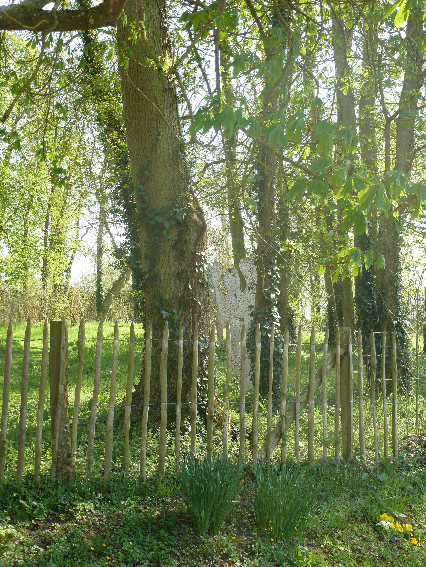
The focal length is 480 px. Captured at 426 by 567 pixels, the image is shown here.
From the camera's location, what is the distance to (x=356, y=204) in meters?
3.34

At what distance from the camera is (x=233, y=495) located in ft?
11.5

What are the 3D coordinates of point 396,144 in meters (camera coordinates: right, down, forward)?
(3.71, -2.83, 9.71)

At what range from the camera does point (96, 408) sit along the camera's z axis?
5.09 meters

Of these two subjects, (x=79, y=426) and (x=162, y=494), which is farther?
(x=79, y=426)

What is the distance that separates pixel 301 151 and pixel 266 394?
18.1 feet

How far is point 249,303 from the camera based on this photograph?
12.0 metres

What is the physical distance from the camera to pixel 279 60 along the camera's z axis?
9.90ft

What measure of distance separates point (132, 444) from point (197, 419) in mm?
827

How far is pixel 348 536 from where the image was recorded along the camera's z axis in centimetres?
371

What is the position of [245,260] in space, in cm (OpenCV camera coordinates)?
(82, -57, 1203)

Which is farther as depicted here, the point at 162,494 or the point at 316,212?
the point at 316,212

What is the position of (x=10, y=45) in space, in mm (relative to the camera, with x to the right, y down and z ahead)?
(-7715, -9067, 18270)

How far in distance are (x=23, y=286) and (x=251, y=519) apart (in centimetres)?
1978

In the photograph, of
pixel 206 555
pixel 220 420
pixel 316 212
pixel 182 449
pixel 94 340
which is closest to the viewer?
pixel 206 555

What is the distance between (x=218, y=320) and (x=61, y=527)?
8398 mm

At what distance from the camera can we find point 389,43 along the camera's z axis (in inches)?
204

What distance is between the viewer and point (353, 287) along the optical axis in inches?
727

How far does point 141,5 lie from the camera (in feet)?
12.9

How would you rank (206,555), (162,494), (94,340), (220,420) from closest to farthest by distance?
(206,555), (162,494), (220,420), (94,340)

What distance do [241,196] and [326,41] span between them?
104 inches

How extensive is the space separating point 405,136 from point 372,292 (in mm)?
3134

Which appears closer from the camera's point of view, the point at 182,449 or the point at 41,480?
the point at 41,480
